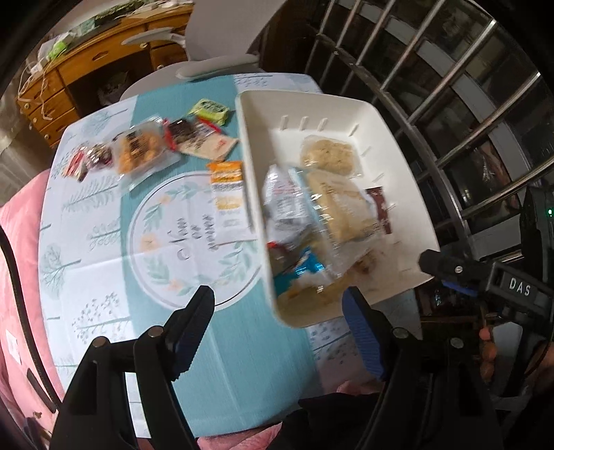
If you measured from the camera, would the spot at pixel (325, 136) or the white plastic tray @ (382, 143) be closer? white plastic tray @ (382, 143)
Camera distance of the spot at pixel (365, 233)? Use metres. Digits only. 0.25
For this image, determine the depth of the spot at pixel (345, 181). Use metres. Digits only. 0.29
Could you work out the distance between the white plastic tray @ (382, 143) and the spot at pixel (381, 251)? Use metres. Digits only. 0.19
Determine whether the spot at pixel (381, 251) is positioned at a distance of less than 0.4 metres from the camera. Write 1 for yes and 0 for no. 1
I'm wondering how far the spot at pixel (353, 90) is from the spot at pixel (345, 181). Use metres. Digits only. 0.41
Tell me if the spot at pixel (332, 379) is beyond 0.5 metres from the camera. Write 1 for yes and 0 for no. 0
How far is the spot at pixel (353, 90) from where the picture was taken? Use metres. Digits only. 0.48
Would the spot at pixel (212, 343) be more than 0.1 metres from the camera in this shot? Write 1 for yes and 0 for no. 1
